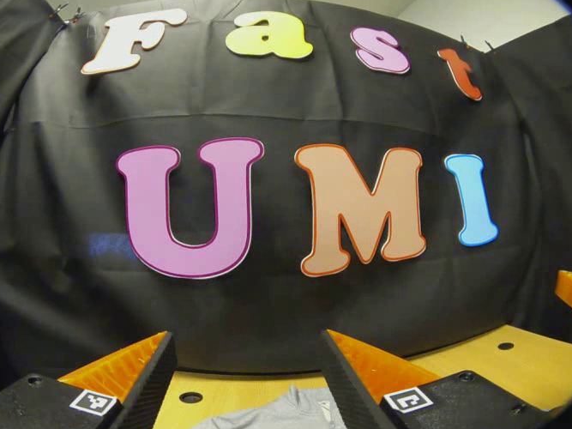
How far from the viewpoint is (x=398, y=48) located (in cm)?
62.9

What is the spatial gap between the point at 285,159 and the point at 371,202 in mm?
211

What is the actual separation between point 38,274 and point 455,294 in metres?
1.01

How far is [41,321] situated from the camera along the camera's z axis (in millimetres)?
402

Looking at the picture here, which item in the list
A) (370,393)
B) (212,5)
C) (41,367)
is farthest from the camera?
(212,5)

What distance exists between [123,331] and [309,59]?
0.88 meters

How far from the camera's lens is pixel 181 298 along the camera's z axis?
0.53 metres

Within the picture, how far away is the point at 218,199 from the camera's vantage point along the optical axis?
0.53 meters

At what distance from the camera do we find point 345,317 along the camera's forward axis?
1.917 ft

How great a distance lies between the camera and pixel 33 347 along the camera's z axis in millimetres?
368

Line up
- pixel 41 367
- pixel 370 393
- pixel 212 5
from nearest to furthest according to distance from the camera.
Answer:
pixel 370 393 → pixel 41 367 → pixel 212 5

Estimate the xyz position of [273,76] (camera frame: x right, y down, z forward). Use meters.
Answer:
(-0.020, -0.368, 0.573)

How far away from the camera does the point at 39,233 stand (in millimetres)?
434

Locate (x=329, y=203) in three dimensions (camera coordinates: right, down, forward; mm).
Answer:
(90, -24, 555)

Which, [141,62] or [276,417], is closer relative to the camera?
[276,417]

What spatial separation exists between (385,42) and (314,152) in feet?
1.63

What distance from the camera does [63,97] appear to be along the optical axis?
47.1 cm

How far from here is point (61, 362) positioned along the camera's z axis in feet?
1.32

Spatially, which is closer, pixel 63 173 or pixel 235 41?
pixel 63 173

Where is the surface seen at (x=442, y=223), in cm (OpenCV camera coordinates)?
(38.3, 2.5, 59.3)

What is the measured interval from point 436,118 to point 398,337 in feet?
2.08

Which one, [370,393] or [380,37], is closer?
[370,393]

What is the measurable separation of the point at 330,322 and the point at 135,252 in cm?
46.4
